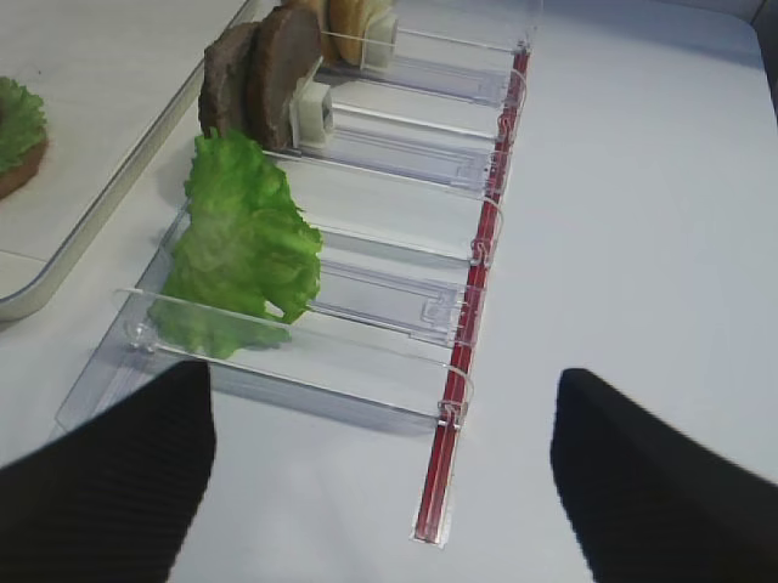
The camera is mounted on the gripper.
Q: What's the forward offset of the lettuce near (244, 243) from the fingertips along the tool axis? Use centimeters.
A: ~16.8 centimeters
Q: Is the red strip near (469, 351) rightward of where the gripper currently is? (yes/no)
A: Yes
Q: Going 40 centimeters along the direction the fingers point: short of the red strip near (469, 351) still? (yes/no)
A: No
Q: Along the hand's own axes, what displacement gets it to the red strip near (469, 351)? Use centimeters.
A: Right: 4.4 centimeters, down: 9.2 centimeters, forward: 18.2 centimeters
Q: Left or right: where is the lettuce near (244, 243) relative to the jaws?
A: Left
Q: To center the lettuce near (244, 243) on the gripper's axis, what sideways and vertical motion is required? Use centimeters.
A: Left: 7.0 centimeters, down: 2.4 centimeters
